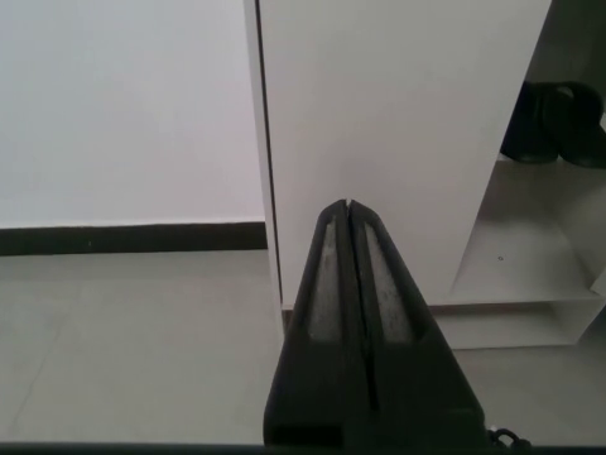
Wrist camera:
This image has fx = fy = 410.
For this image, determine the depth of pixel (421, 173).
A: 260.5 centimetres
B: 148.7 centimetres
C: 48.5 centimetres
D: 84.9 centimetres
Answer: C
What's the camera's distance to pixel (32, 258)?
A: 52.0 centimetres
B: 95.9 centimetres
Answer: B
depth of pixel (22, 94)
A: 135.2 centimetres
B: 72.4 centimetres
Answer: B
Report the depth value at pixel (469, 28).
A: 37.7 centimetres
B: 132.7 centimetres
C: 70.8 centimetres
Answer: A
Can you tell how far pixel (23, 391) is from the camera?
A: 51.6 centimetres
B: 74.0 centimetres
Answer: B
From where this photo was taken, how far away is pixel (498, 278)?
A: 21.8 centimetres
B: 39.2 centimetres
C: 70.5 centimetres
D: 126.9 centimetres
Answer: C
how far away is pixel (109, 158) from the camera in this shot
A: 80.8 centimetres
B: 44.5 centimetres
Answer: A
